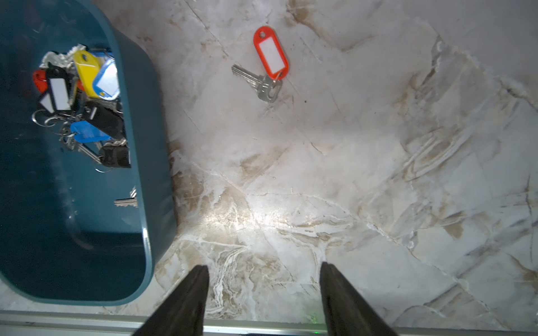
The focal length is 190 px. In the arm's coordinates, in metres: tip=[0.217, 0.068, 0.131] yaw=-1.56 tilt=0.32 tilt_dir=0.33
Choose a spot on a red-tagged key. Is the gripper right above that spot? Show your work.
Red-tagged key: pixel (266, 41)
Going straight down, the gripper lands at: (277, 197)
Error right in the image ≈ -0.013 m
Error up in the image ≈ 0.149 m
Image right, in the arm's axes = (cos(yaw), sin(yaw)) = (cos(-1.56), sin(-1.56)) = (0.011, -1.000)
Image up, in the arm's axes = (-sin(yaw), cos(yaw)) = (1.000, 0.011)
Move = error right · image right + error up · image up = -0.013 · (0.011, -1.000) + 0.149 · (1.000, 0.011) = (0.149, 0.015) m
Target = tip + move = (0.217, 0.068) + (0.149, 0.015) = (0.366, 0.083) m
Distance to move = √(0.149² + 0.015²) = 0.150 m
Lined up (within 0.02 m)? 0.150 ≥ 0.02, so no
